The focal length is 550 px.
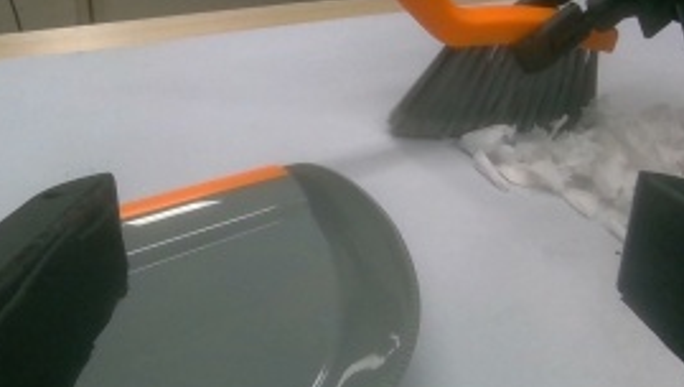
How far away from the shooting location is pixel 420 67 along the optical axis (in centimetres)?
41.7

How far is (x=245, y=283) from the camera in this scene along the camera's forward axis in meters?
0.216

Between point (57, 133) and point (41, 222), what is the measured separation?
0.242m

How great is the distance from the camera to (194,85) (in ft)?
1.138

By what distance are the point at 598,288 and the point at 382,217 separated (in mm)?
104

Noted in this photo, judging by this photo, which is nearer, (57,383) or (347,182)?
(57,383)

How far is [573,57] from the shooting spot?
0.332 meters

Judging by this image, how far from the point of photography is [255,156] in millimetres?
291

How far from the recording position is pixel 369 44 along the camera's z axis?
44.2 cm

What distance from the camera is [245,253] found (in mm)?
229

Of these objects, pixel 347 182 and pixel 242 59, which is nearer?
pixel 347 182

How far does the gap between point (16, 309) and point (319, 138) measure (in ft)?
0.847

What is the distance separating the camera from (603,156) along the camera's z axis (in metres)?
0.339

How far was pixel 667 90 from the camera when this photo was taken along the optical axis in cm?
44.6

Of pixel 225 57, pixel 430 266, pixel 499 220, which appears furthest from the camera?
pixel 225 57

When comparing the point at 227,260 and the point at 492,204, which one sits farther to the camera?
the point at 492,204

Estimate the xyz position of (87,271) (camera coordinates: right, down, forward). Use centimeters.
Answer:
(-3.6, 1.1, 7.7)

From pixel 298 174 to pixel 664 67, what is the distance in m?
0.392

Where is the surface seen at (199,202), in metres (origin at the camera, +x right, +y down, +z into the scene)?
(-0.065, 0.004, 0.248)

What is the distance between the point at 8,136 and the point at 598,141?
34.1 centimetres

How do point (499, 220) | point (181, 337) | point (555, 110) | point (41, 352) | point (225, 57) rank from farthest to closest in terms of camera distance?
point (225, 57) > point (555, 110) > point (499, 220) > point (181, 337) > point (41, 352)

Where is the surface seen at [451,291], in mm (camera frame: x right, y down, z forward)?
(45, 40, 232)

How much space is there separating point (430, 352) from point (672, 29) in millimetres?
553
